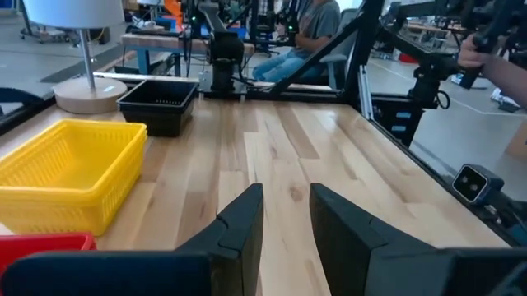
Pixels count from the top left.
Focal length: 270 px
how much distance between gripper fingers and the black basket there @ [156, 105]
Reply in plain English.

The black basket there @ [156, 105] is 16.4 inches away.

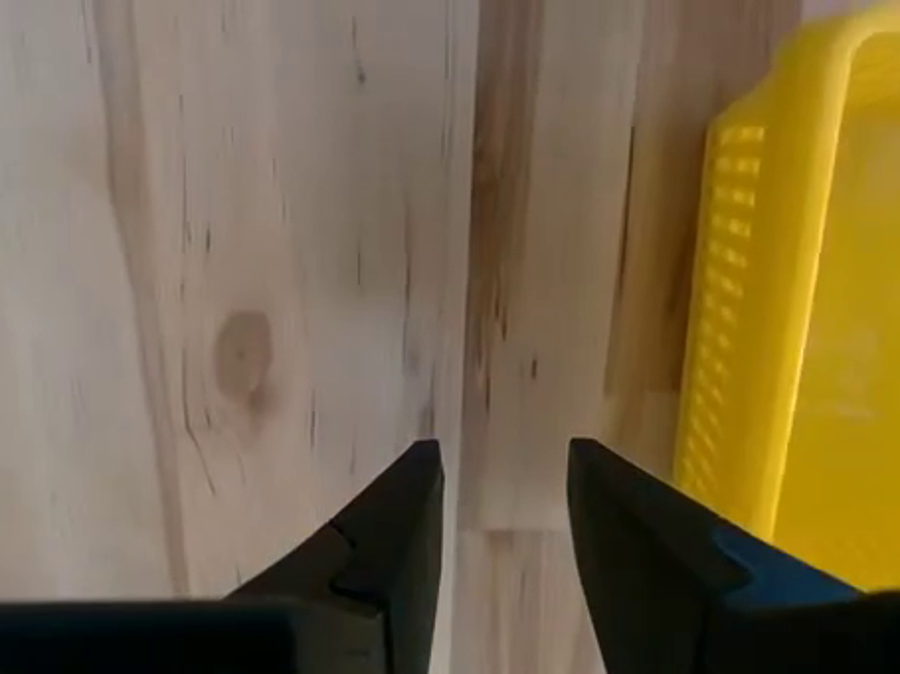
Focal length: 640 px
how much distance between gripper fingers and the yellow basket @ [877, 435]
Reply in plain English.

The yellow basket @ [877, 435] is 6.4 inches away.

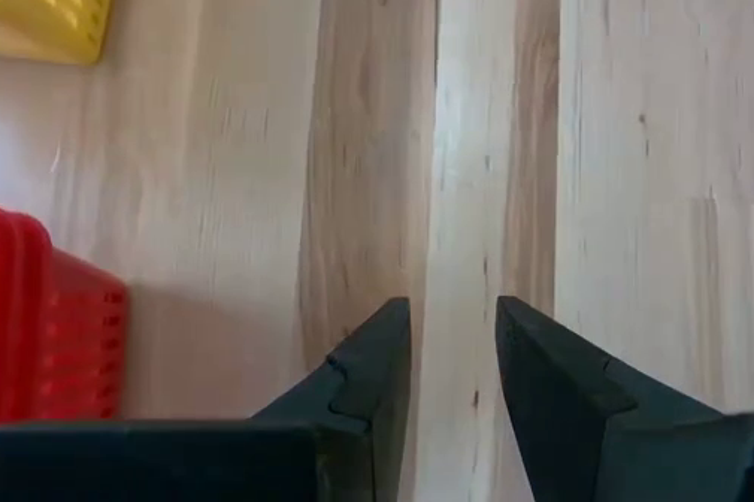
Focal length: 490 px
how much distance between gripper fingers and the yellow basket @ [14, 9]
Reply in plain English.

The yellow basket @ [14, 9] is 5.9 inches away.

